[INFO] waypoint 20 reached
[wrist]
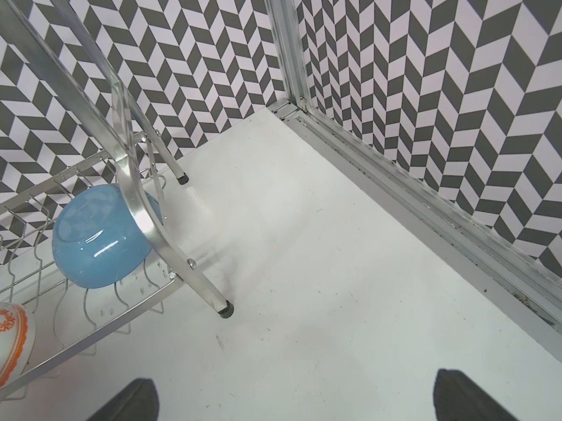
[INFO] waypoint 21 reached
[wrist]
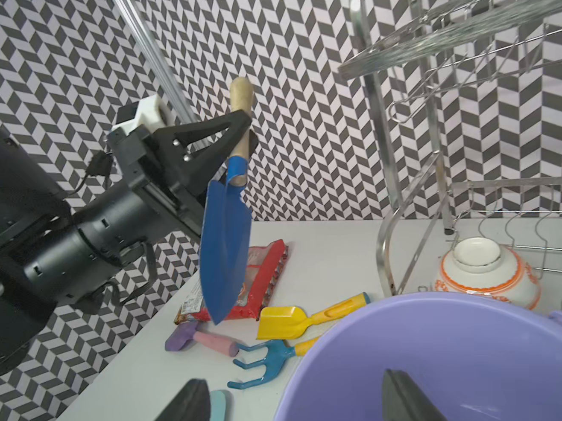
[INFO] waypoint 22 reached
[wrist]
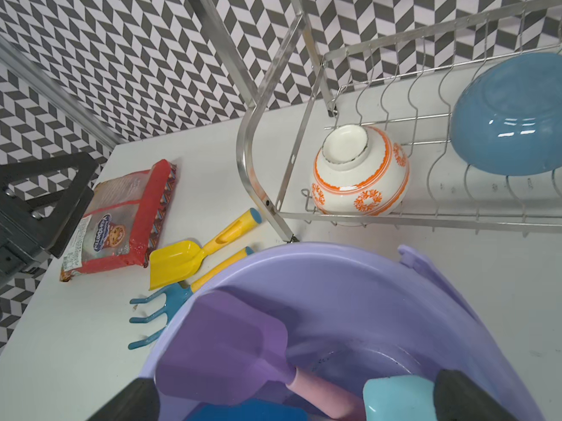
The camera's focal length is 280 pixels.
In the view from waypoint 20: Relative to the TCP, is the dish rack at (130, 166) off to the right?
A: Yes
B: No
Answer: B: No
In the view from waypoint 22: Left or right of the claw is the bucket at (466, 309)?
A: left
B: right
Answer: B: right
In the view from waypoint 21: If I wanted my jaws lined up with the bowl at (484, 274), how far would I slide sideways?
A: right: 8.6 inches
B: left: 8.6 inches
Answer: A: right: 8.6 inches
